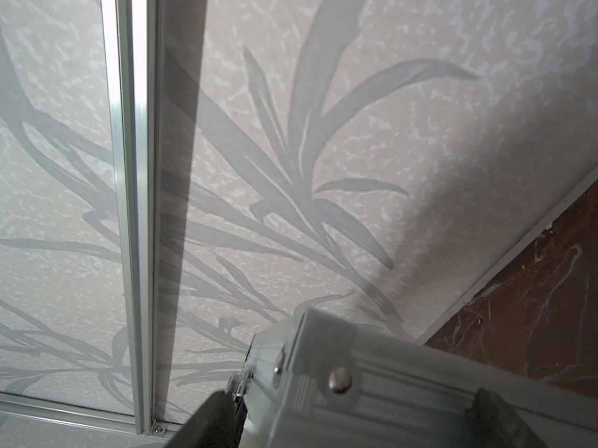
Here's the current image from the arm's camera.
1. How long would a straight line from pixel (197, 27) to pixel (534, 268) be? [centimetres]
35.5
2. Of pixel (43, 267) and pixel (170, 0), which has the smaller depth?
pixel (170, 0)
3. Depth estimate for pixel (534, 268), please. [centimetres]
30.6
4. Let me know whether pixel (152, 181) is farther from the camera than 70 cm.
no
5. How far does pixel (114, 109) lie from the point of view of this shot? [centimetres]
29.3
